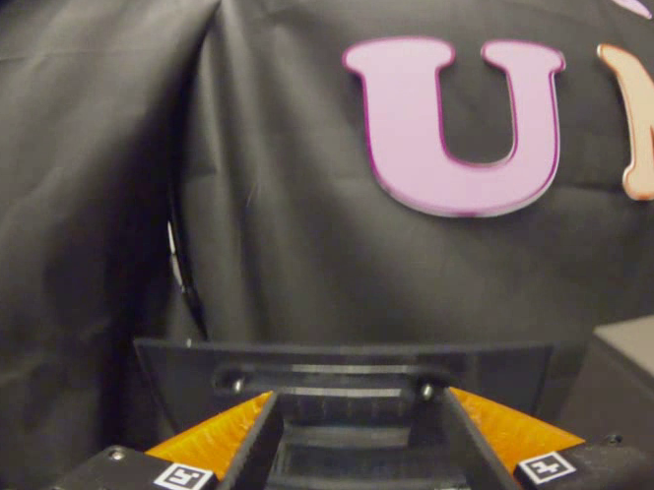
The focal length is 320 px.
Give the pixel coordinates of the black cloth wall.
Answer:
(50, 224)

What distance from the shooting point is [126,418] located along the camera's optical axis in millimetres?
277

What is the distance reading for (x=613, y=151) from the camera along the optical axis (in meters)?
0.31

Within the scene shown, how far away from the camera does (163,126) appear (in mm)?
356

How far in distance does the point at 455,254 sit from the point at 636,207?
323mm

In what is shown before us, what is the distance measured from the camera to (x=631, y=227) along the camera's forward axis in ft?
1.08

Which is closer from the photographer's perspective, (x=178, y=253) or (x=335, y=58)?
(x=335, y=58)

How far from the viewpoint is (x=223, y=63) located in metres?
0.40

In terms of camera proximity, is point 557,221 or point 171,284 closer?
point 557,221

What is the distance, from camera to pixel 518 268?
0.39m

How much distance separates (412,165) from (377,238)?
0.12 meters

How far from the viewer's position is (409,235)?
0.41m

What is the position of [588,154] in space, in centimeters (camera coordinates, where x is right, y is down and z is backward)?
(35.6, -15.6, -32.4)

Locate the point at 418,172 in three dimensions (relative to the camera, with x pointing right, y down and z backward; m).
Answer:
(0.114, -0.108, -0.393)

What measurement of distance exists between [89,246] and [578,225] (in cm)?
60.5

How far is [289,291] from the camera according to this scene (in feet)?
1.48

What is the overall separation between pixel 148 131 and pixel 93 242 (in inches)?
6.52
